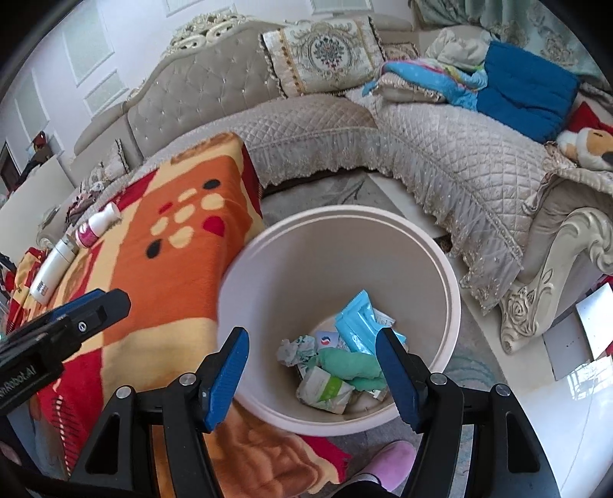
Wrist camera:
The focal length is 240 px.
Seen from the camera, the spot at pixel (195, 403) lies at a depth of 65 mm.
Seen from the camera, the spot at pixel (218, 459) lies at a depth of 98 mm.
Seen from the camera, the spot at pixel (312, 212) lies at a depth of 302 mm.
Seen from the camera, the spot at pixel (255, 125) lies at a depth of 871 mm.
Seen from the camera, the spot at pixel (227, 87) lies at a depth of 1048 mm.
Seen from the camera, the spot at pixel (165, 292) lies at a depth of 180 mm.
